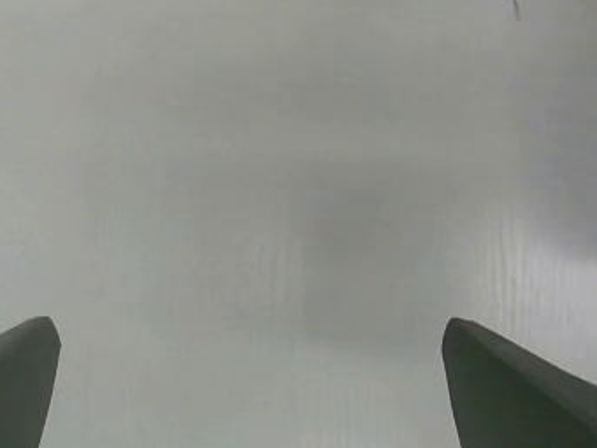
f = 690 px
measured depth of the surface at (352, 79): 34.3 cm
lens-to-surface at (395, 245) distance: 34.2 cm
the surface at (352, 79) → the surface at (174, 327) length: 15.8 cm
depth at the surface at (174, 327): 35.9 cm
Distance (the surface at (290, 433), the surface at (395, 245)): 11.2 cm
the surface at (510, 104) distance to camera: 33.3 cm
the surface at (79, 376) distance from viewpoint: 36.8 cm
